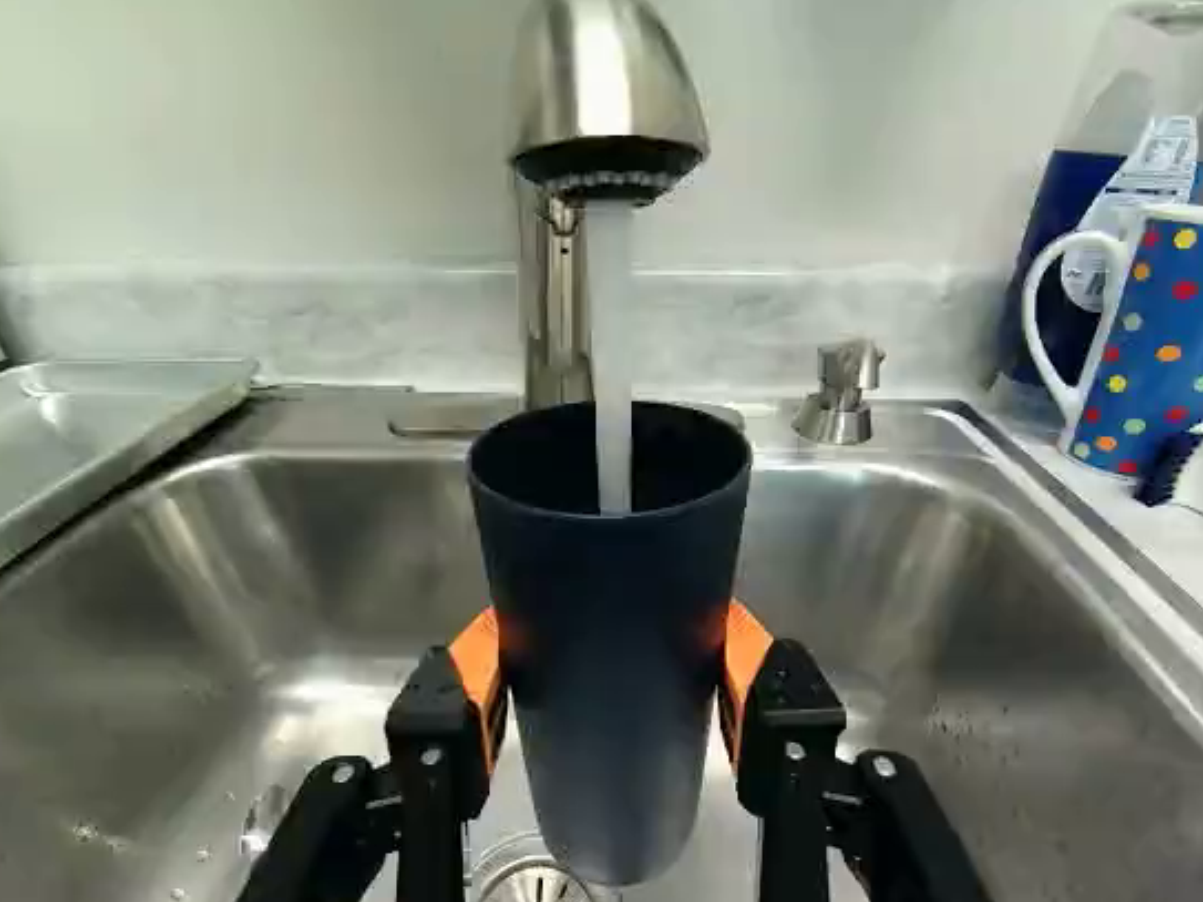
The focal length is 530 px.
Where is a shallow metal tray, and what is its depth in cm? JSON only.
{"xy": [65, 428], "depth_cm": 40.9}
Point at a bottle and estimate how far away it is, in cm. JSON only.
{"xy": [1075, 196], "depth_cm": 32.0}
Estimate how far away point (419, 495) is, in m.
0.37
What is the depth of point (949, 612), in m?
0.32
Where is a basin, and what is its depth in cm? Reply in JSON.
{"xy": [78, 710], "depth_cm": 29.4}
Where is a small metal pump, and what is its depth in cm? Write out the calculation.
Pixel: (838, 395)
Opposite edges: (829, 444), (844, 341)
Apparent size = √((844 − 829)² + (444 − 341)²) = 104 px
Real size ≈ 6.7 cm
Distance = focal length × real size ÷ apparent size = 530 × 6.7 ÷ 104 = 34.1 cm
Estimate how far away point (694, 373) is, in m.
0.44
